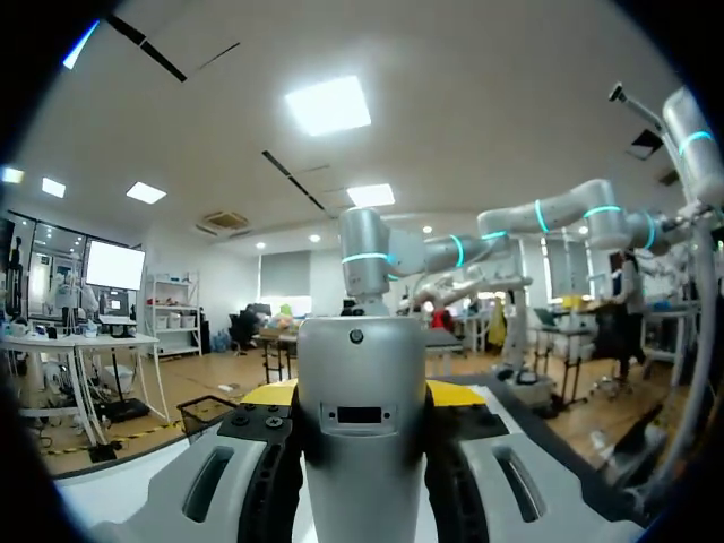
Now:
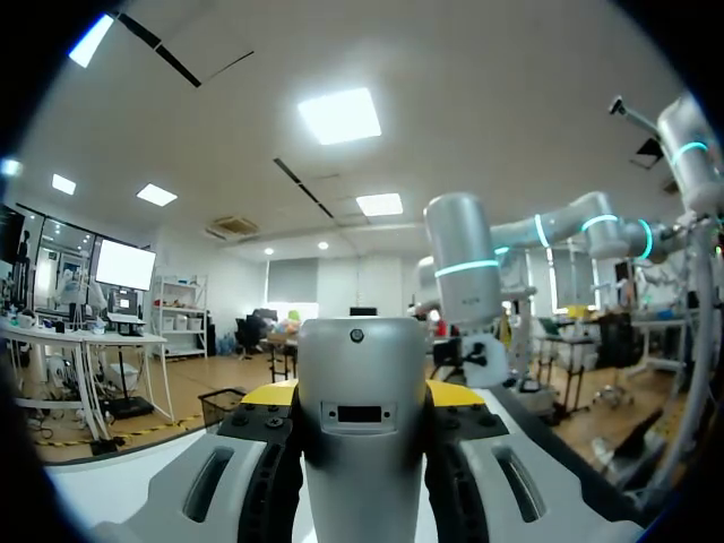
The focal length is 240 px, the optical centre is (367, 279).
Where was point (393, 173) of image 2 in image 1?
[384, 163]
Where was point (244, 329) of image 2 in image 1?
[238, 325]
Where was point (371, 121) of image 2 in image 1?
[361, 111]
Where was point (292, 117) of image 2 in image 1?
[280, 109]
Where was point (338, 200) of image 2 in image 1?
[329, 192]
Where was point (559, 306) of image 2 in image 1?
[554, 295]
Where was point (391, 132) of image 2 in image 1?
[382, 124]
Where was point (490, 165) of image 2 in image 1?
[483, 155]
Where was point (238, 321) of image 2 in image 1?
[231, 317]
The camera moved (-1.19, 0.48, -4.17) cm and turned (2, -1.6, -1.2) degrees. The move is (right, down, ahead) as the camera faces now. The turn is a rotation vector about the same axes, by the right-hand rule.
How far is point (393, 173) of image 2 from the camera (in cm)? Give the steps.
In image 1: (384, 163)
Lens distortion: too large to triangulate
Estimated depth ~ 266.9 cm
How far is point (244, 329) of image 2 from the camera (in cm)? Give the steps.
In image 1: (238, 325)
Lens distortion: too large to triangulate
Estimated depth ~ 510.8 cm
